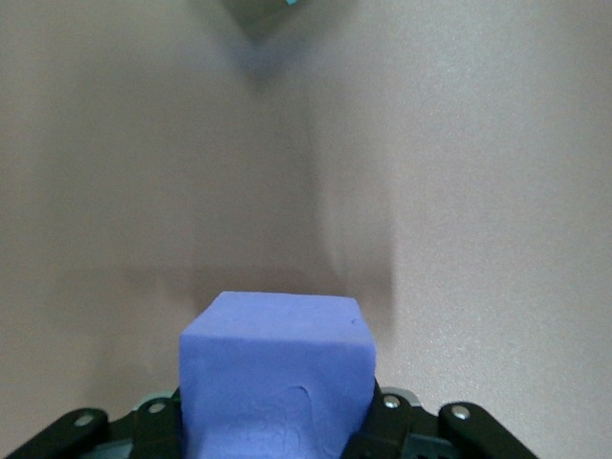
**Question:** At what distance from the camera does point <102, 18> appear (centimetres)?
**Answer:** It's roughly 18.7 cm from the lens.

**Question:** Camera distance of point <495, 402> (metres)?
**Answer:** It's about 0.169 m away.

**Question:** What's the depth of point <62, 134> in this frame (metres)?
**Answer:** That's 0.190 m.

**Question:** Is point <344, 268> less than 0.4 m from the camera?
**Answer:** yes

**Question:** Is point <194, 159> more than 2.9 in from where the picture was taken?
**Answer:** yes

